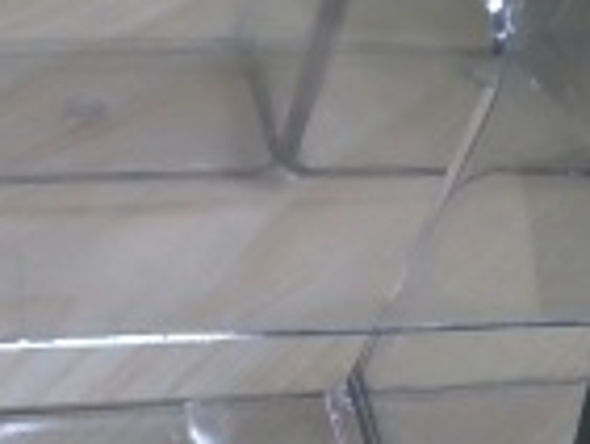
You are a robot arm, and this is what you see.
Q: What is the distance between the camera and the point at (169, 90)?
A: approx. 0.220 m
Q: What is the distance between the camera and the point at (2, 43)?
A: approx. 0.220 m
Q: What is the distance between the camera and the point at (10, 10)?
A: approx. 0.230 m
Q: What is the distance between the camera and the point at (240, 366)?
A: approx. 0.168 m
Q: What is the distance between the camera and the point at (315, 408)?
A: approx. 0.164 m
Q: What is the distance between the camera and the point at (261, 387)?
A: approx. 0.165 m
